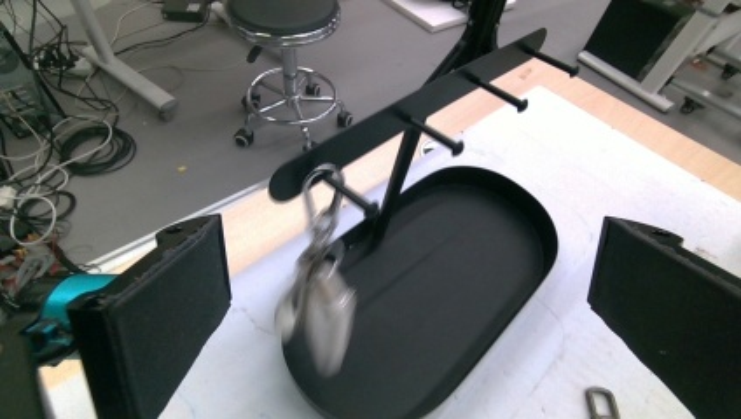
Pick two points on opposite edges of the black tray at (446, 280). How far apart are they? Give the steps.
Actual size ≈ 15.8 cm
Edges: (343, 236), (485, 352)
Size in the image = √((485 − 343)² + (352 − 236)²) = 183 px
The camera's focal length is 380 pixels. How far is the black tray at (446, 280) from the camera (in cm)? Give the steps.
Distance = focal length × actual size ÷ size in the image = 380 × 15.8 ÷ 183 = 32.8 cm
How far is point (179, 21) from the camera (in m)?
1.763
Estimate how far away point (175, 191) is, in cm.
118.0
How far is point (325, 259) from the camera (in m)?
0.225
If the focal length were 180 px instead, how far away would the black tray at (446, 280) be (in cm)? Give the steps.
Distance = focal length × actual size ÷ size in the image = 180 × 15.8 ÷ 183 = 15.5 cm
